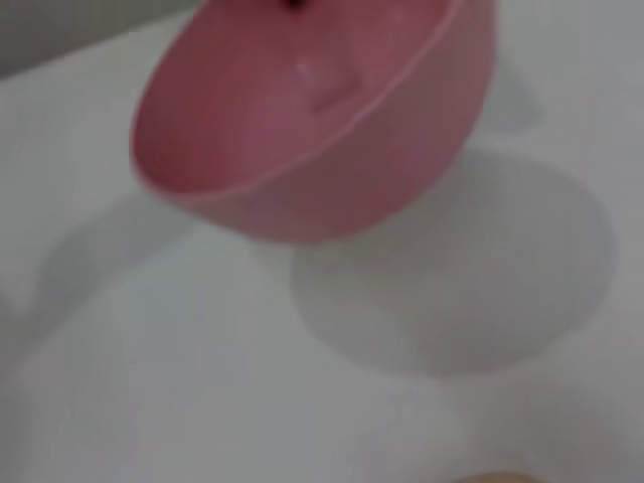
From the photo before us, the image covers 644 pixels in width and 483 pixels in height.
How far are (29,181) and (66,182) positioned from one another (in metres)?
0.031

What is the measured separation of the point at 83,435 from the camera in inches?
10.40

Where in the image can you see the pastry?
(493, 477)

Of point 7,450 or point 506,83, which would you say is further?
point 506,83

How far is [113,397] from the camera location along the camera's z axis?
0.274 m

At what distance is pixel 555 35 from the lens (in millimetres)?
398

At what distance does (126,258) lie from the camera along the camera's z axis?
33.5cm

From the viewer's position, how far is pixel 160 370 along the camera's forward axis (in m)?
0.278

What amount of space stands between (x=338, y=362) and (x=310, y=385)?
15mm

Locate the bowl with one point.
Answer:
(322, 131)

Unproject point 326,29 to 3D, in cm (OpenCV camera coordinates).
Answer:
(-0.1, -10.4, 29.7)

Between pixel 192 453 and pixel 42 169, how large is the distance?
10.01 inches

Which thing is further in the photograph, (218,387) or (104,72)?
(104,72)

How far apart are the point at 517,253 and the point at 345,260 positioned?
0.081 m

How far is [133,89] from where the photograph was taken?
0.462 metres

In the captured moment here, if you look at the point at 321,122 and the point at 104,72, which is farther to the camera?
the point at 104,72

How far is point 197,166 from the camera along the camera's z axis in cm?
26.3

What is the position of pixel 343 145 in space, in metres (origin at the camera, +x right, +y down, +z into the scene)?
(0.004, -0.028, 0.176)

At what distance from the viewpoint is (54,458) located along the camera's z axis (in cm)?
26.0
